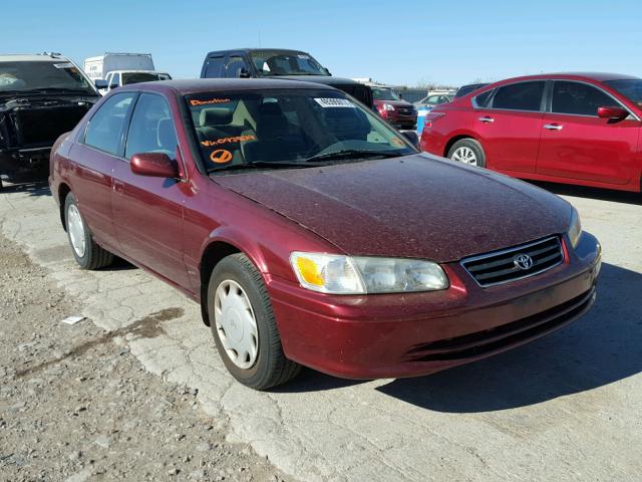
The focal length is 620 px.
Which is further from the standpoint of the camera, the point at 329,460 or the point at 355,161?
the point at 355,161

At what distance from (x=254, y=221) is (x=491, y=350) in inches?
48.8

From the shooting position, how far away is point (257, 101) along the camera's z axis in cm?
396

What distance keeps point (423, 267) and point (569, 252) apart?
3.03 feet

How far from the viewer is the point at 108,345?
3.77 meters

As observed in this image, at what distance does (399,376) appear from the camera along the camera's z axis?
8.70 feet

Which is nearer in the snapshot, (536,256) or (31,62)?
(536,256)

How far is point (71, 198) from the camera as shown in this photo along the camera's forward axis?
17.3ft

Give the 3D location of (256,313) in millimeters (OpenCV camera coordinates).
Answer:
(-305, 343, 2916)

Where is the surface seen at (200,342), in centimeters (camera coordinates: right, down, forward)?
(-74, 62, 377)

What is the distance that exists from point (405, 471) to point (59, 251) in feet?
15.1

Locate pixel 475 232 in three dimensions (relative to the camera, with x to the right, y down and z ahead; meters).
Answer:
(0.71, -0.04, 2.84)

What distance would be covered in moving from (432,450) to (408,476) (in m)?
0.21

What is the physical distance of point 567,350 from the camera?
349 centimetres

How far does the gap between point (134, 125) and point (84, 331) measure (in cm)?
144

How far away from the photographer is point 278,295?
2.76 meters

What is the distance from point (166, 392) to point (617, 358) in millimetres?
2432

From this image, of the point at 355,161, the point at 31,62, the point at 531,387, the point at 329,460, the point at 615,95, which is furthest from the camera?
the point at 31,62

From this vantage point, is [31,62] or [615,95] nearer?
[615,95]

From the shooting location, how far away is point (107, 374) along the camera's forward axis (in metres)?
3.40

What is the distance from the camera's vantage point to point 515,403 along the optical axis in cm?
297

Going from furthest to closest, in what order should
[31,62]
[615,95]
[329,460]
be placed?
[31,62] > [615,95] > [329,460]

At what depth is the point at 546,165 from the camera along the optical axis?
7637 millimetres
